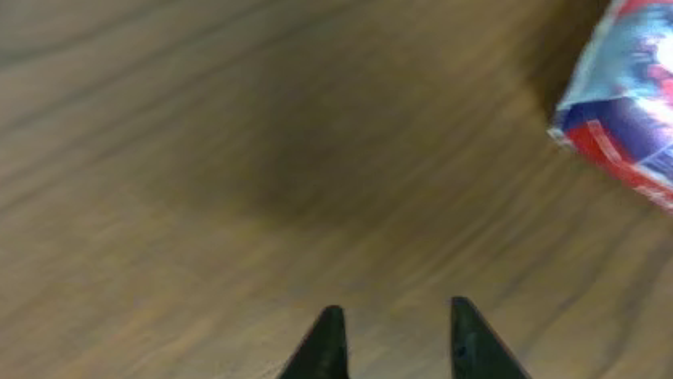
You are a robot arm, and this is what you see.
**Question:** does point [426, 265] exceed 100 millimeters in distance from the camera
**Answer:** Yes

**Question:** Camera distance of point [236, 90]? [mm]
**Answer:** 207 millimeters

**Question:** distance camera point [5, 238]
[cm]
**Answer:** 20.4 centimeters

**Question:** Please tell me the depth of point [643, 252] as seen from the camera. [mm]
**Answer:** 189 millimeters

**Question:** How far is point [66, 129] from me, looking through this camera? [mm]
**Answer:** 209 millimeters

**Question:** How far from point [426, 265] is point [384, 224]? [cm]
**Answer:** 2.2 centimeters

